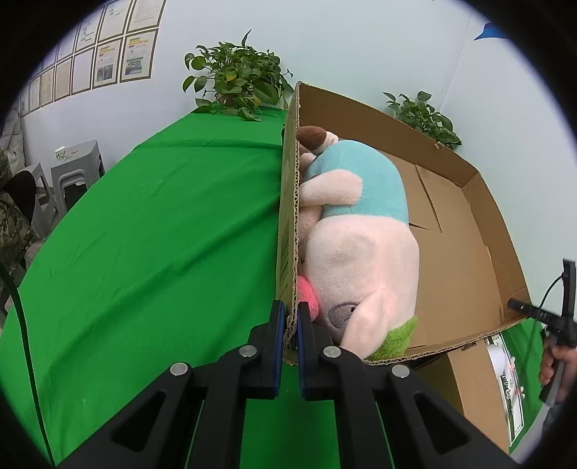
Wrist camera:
Q1. Where in the image do you see an open cardboard box, and how far from the camera (in m)?
A1. 458,253, 0.296 metres

